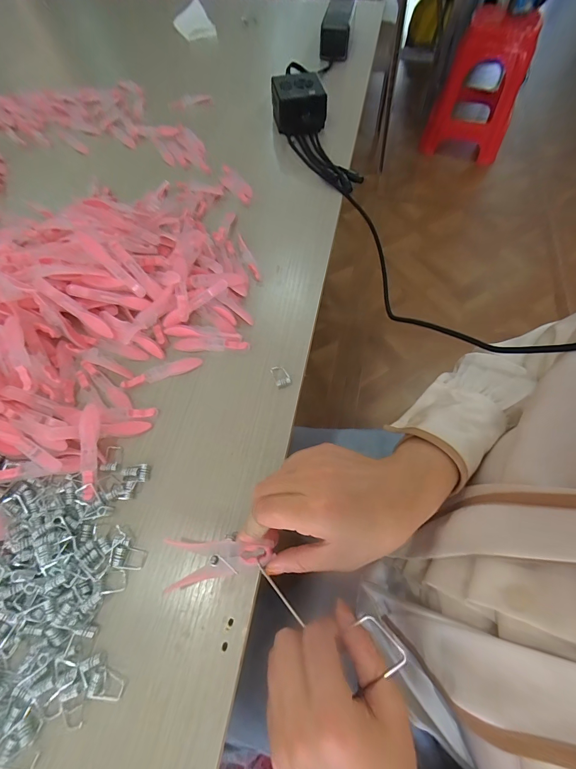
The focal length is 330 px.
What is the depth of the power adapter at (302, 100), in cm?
55.0
